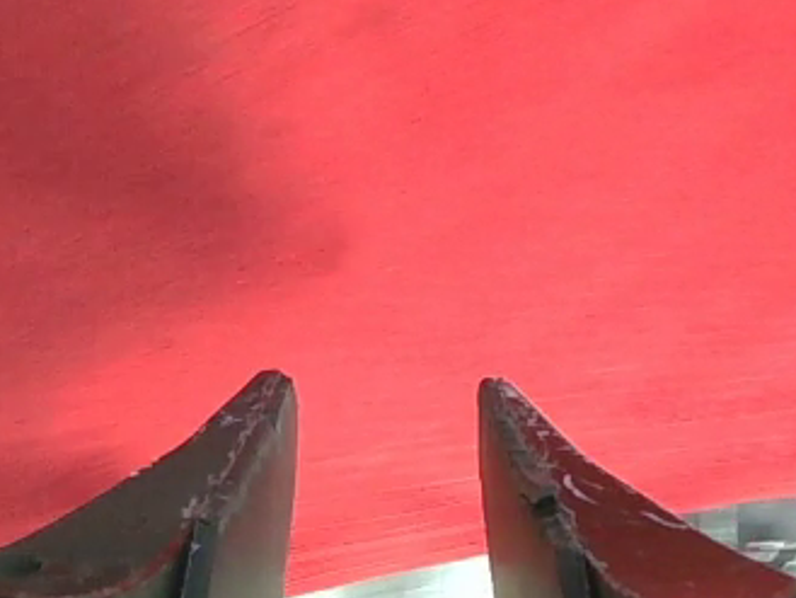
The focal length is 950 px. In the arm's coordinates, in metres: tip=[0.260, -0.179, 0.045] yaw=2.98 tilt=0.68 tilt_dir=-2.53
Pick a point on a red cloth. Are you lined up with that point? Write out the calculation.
Red cloth: at (678, 64)
Where the gripper would land if it went straight down: (302, 318)
Gap right in the image ≈ 0.085 m
Gap up in the image ≈ 0.041 m
Image right, in the arm's axes = (cos(yaw), sin(yaw)) = (cos(2.98), sin(2.98)) = (-0.987, 0.161)
Image up, in the arm's axes = (-sin(yaw), cos(yaw)) = (-0.161, -0.987)
Move = gap right × image right + gap up × image up = 0.085 × (-0.987, 0.161) + 0.041 × (-0.161, -0.987) = (-0.090, -0.027) m
Target = tip + move = (0.260, -0.179) + (-0.090, -0.027) = (0.170, -0.206) m
Distance to move = √((-0.090)² + (-0.027)²) = 0.094 m
Lined up (within 0.02 m)? 0.094 ≥ 0.02, so no
